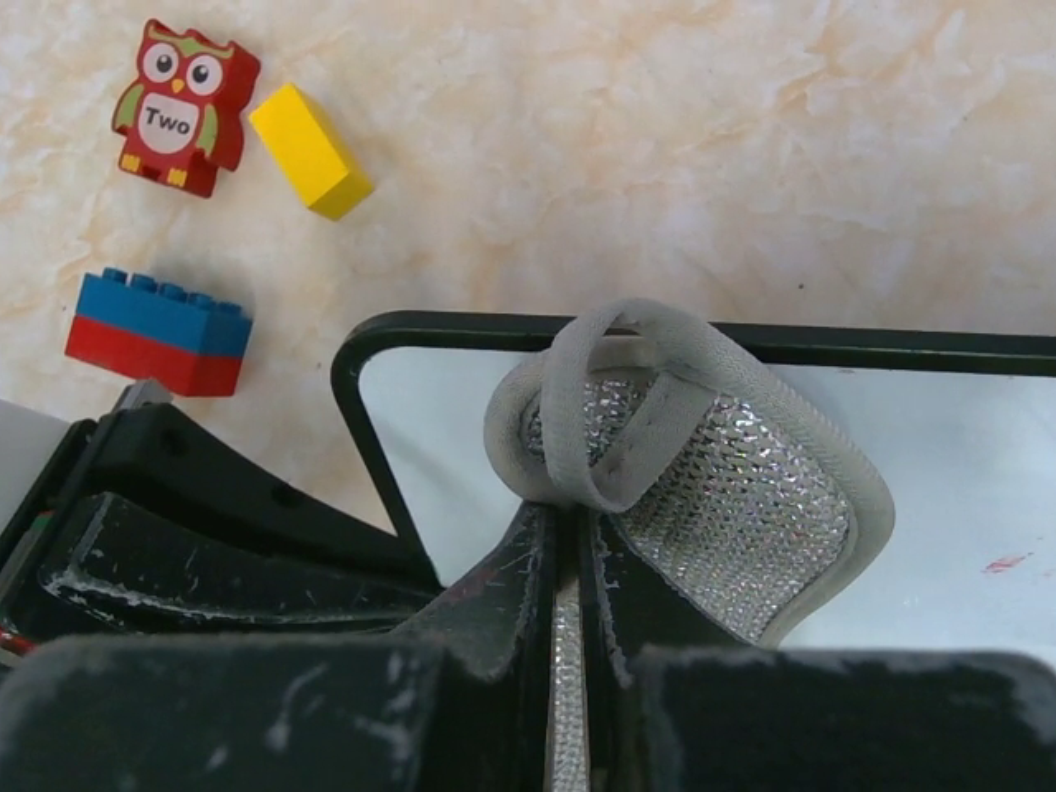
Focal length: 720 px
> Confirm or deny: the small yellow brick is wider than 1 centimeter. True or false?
true
